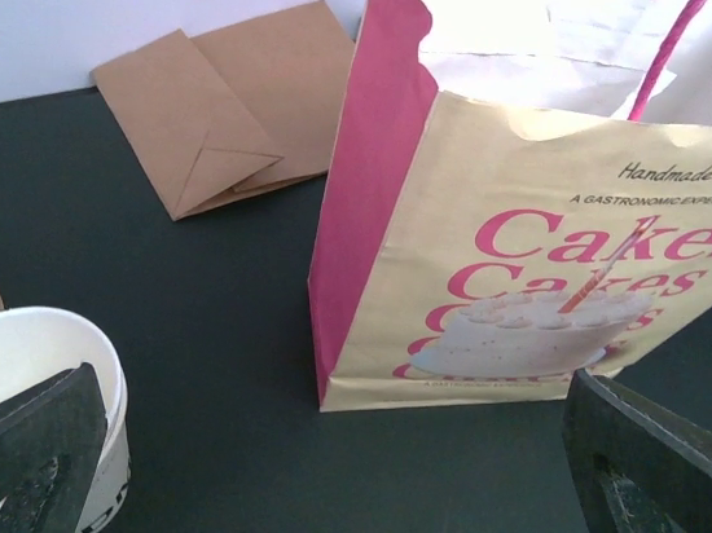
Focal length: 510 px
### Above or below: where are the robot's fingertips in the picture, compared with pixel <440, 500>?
above

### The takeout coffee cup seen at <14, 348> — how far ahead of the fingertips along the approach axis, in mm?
119mm

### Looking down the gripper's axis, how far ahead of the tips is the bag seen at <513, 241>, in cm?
11cm

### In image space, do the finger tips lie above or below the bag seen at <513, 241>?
below

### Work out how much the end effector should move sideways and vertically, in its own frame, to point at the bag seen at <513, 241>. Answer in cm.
right: 7cm, down: 2cm

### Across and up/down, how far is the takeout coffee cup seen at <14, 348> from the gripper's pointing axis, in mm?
left: 155mm, down: 87mm

